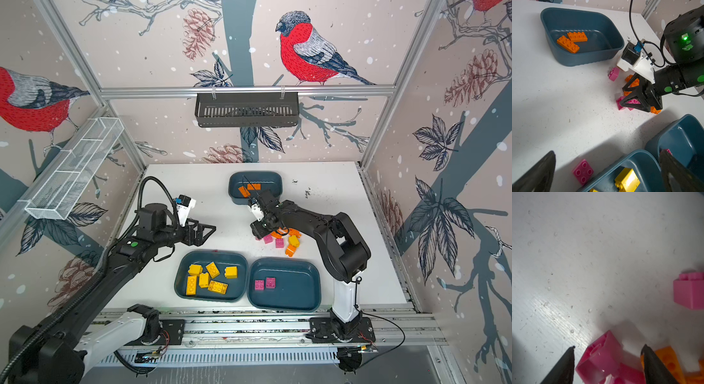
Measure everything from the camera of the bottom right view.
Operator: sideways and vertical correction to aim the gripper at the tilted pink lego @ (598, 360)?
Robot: Left 0.8 centimetres, down 0.6 centimetres
